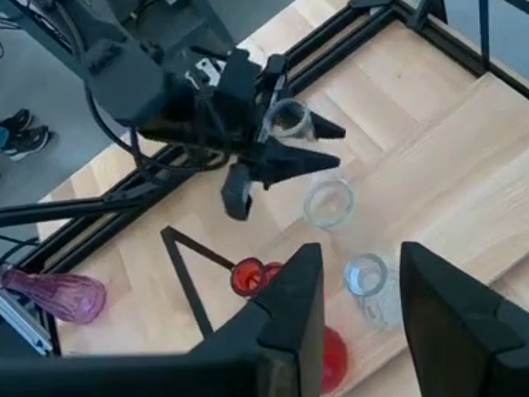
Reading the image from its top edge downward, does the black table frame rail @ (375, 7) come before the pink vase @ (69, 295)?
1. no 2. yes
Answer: 2.
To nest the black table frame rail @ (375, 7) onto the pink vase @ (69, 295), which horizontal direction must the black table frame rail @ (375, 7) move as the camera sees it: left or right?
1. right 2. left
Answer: 2.
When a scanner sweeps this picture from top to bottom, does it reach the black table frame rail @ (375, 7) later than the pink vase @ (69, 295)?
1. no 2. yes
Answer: 1.
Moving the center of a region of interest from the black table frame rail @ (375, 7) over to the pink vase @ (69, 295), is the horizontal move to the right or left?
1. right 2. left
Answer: 2.
